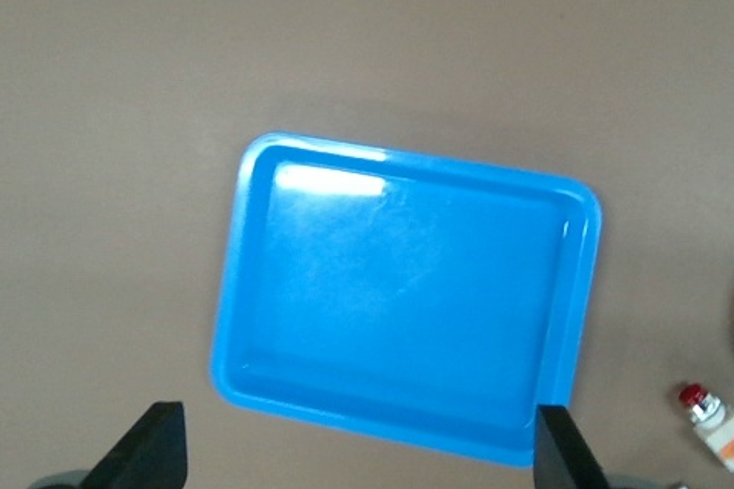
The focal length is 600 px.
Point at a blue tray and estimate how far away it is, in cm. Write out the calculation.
Pixel: (408, 290)
Edge pixels: (226, 270), (581, 328)
Span in the image = sqrt((581 - 226)^2 + (328 - 270)^2) = 360 px
True span ≈ 33.1 cm
Depth = focal length * true span / span in the image = 600 * 33.1 / 360 = 55.2 cm
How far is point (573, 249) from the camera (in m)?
0.533
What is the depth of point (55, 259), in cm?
60.8
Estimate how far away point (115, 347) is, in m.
0.603
